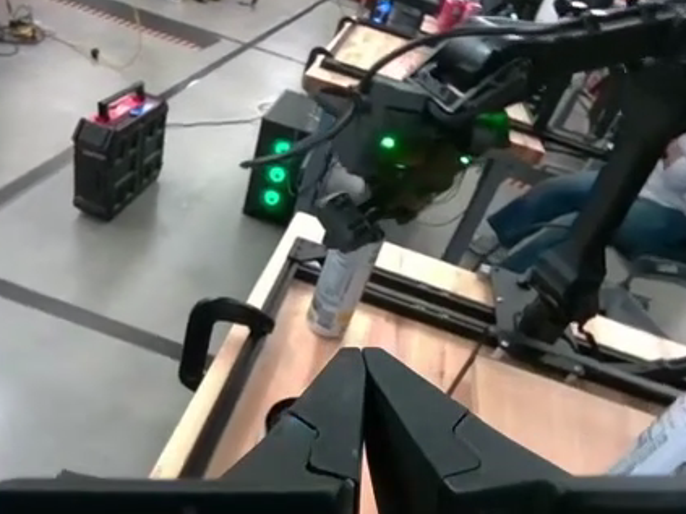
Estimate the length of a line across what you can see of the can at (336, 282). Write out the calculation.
Physical size ≈ 5.5 cm
Edge pixels: (320, 276), (362, 293)
Size in pixels = √((362 − 320)² + (293 − 276)²) = 45 px
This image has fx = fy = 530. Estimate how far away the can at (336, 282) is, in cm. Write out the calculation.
Distance from the camera = focal length × physical size / size in pixels = 530 × 5.5 / 45 = 64.8 cm
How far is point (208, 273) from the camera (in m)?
2.05
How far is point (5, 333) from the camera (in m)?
1.59
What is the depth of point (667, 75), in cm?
50.1
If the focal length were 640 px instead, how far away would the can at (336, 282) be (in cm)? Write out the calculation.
Distance from the camera = focal length × physical size / size in pixels = 640 × 5.5 / 45 = 78.2 cm
